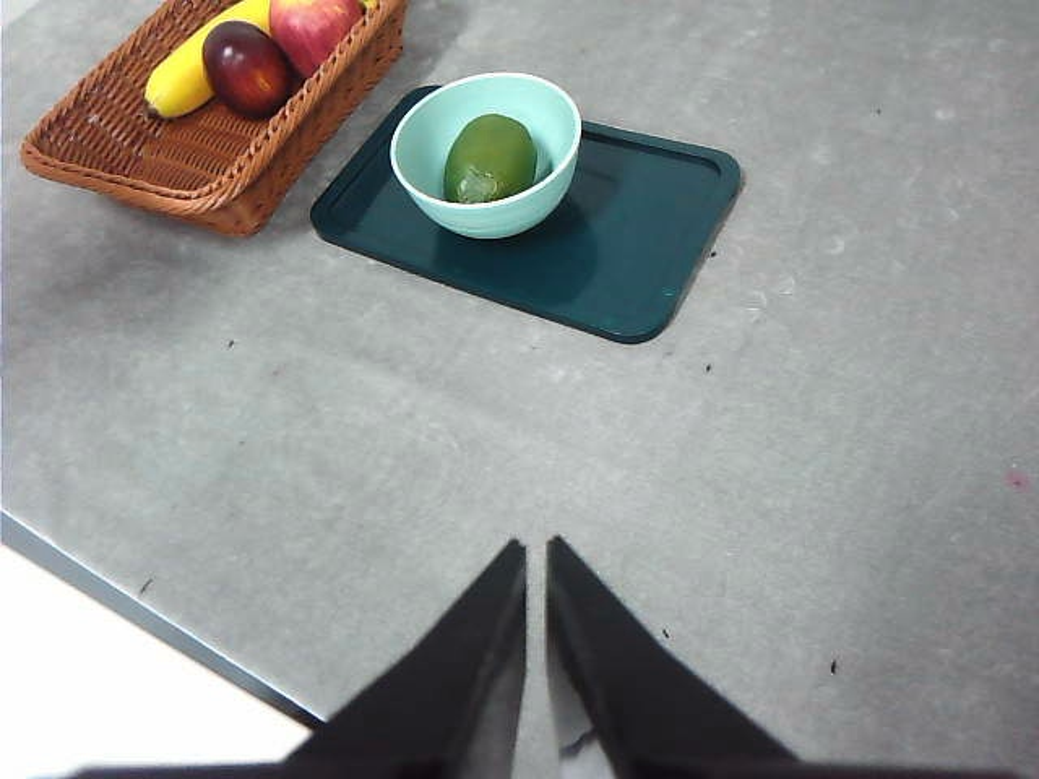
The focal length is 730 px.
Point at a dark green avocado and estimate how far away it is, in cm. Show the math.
Location: (489, 158)
Endpoints: (447, 159), (536, 159)
Span in pixels = 536 - 447 = 89 px
Real span ≈ 5.8 cm
Depth = focal length * real span / span in pixels = 730 * 5.8 / 89 = 47.6 cm
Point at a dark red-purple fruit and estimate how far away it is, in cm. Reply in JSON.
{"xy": [249, 67], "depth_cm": 53.3}
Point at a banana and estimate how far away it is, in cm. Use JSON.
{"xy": [194, 62], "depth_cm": 55.8}
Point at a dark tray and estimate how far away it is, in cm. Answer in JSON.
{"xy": [633, 244], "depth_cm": 47.3}
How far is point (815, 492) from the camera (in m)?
0.376
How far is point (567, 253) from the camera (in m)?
0.476
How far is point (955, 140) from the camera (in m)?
0.489
